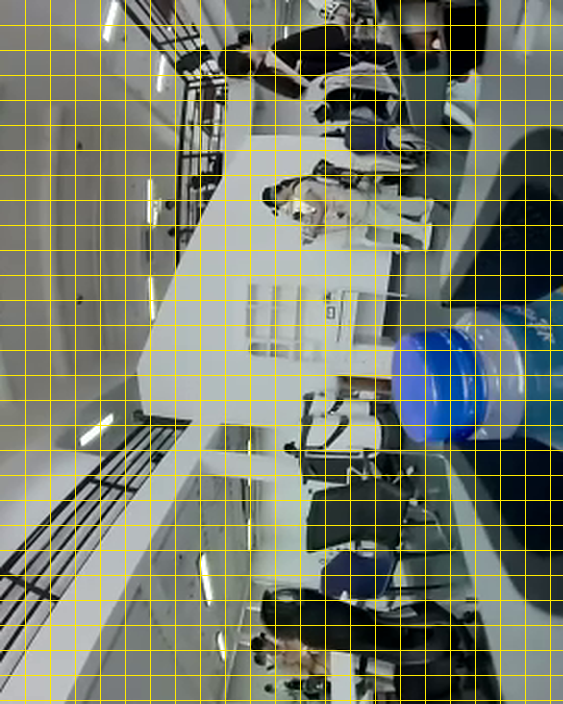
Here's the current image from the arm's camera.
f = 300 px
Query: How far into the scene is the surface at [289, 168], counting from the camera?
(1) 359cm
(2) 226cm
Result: (1)
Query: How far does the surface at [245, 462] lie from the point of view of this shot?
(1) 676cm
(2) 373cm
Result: (2)
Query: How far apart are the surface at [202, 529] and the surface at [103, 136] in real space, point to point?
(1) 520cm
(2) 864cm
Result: (2)
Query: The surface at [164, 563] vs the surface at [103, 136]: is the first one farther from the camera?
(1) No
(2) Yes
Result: (1)
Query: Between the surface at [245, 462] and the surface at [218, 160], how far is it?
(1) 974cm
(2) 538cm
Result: (2)
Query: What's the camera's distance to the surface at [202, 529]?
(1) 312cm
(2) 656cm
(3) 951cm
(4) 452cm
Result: (4)
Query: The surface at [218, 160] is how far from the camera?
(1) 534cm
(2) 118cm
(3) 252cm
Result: (1)
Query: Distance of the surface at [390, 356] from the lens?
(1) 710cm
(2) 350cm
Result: (2)
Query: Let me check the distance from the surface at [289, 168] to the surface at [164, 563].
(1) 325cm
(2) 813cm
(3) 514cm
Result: (3)
